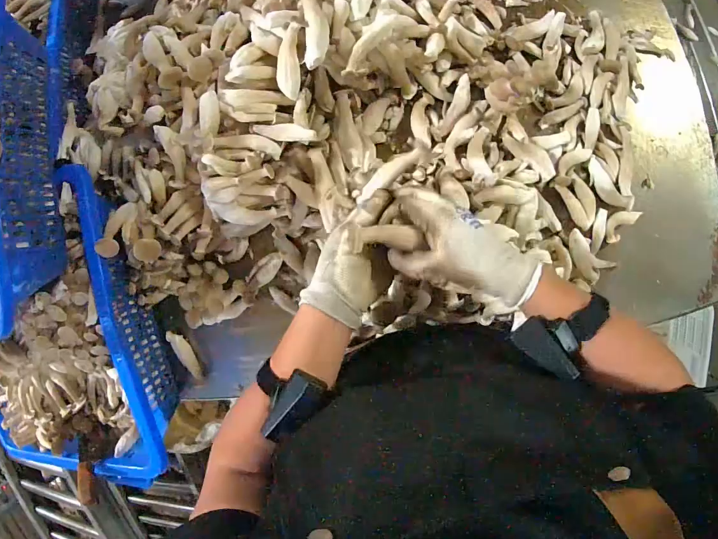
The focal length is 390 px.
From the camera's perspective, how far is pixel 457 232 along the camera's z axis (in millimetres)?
333

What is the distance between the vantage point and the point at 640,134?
18.21 inches

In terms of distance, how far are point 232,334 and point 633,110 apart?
0.754 metres

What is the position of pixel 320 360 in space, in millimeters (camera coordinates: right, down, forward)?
(-37, 87, 366)

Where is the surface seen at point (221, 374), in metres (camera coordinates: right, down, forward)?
(-0.234, 0.180, 0.626)

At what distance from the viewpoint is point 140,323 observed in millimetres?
545

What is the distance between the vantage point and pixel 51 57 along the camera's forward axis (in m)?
0.432

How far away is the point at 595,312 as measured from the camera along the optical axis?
0.997 feet

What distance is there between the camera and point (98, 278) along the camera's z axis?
429mm

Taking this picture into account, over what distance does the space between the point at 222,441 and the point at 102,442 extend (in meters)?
0.490

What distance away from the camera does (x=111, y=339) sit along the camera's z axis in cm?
43.4

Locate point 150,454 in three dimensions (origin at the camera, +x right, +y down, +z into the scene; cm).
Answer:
(-29.2, 26.3, 45.1)

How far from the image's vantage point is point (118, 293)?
0.486 meters

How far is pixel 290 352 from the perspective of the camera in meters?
0.370

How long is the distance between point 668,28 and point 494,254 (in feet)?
2.003
